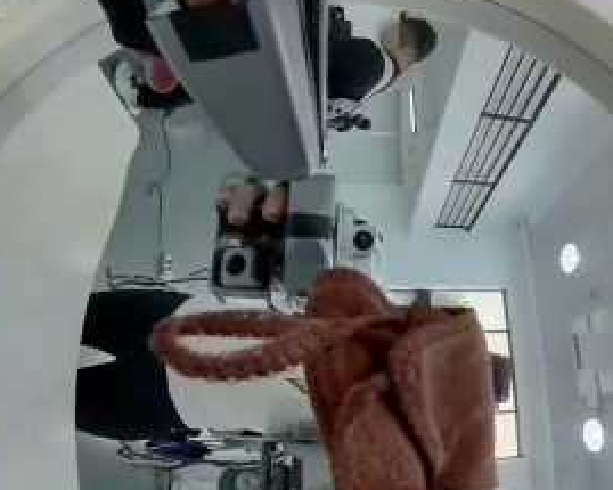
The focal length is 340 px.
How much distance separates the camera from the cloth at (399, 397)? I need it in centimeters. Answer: 8.6 centimeters
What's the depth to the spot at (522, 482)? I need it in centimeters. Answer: 416.2 centimeters
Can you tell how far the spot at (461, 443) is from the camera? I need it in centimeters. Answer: 9.0 centimeters
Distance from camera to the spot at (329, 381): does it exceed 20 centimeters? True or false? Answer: False
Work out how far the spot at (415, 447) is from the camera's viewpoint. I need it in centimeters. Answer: 8.2 centimeters
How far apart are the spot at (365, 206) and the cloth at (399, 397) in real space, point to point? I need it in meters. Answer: 6.682 meters
